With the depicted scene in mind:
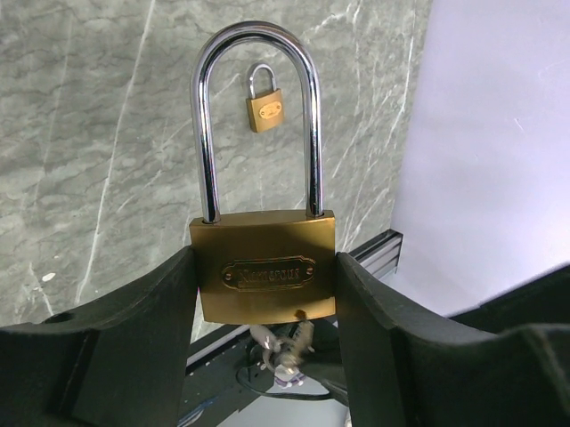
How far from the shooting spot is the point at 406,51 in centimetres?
47.7

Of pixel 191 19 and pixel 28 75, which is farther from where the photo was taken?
pixel 191 19

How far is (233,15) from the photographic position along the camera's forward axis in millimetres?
277

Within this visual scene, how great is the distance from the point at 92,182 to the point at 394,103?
0.41 meters

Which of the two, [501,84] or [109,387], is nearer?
[109,387]

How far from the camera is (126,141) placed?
25.1 cm

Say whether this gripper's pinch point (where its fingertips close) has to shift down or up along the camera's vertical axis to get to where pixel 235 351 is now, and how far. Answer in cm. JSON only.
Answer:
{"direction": "down", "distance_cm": 14.9}

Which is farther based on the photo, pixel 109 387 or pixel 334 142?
pixel 334 142

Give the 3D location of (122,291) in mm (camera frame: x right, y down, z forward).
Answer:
(-44, 21, 95)

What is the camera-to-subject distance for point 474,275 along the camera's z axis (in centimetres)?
60.4

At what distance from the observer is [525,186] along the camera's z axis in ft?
1.67

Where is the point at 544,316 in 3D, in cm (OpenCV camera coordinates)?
(10.7, 4.1, 14.1)

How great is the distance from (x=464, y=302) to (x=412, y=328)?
2.147 ft

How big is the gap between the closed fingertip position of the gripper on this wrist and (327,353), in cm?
5.3

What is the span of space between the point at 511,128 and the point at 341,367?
500 mm

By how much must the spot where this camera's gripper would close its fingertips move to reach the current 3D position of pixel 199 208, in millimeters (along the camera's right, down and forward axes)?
(-71, -24, 167)

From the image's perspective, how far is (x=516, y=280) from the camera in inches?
21.97

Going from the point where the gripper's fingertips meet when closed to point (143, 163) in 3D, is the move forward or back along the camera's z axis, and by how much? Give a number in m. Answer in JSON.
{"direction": "forward", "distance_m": 0.116}

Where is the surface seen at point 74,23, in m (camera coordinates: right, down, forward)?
(-0.125, -0.115, 0.206)

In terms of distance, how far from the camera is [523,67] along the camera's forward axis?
1.540 ft

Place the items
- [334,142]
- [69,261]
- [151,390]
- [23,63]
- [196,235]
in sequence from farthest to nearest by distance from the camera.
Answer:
1. [334,142]
2. [69,261]
3. [23,63]
4. [196,235]
5. [151,390]

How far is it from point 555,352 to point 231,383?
460mm

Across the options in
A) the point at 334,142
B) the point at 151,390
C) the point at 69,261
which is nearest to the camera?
the point at 151,390

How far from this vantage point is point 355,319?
0.10 meters

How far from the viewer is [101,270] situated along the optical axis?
270 mm

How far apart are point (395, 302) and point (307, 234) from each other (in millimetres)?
50

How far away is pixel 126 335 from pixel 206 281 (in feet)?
0.21
